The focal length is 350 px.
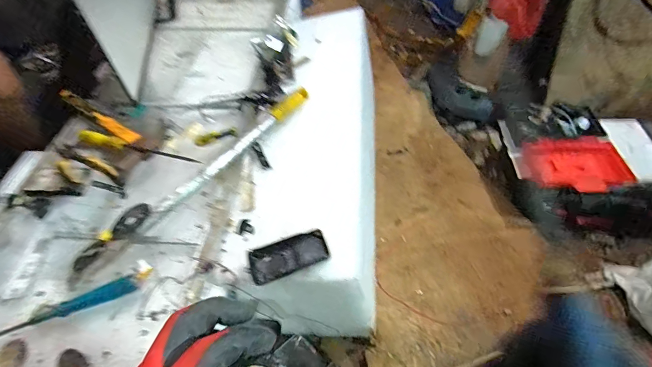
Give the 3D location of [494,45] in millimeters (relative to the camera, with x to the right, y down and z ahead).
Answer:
(502, -410, 1047)

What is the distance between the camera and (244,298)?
22.14 inches

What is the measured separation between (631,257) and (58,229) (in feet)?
4.012

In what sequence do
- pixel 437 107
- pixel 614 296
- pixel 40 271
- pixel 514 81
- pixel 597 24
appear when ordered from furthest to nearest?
pixel 437 107 → pixel 514 81 → pixel 597 24 → pixel 614 296 → pixel 40 271

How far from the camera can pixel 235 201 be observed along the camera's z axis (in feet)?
2.038

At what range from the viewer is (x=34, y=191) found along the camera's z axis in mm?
599

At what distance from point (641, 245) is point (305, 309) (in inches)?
32.89

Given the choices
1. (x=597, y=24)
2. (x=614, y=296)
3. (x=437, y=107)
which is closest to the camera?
(x=614, y=296)

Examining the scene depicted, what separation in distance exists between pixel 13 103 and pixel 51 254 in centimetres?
70.0

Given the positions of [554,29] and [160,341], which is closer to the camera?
[160,341]

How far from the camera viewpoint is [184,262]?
53.1 cm

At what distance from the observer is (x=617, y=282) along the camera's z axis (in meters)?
0.800

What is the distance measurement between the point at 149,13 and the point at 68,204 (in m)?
0.738

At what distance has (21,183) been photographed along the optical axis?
63.2 centimetres

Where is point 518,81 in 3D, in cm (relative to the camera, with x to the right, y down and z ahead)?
(56.8, -30.2, 103.7)

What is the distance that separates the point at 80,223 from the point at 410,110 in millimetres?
966

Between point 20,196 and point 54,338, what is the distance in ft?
0.935

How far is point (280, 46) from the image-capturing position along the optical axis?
0.894 m

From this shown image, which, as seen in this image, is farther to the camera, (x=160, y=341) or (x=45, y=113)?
(x=45, y=113)

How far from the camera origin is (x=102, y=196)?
2.049ft

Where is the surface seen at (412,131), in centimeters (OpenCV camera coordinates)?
(27.8, -16.8, 112.3)

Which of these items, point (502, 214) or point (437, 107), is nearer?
point (502, 214)

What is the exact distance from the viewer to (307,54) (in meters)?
0.869
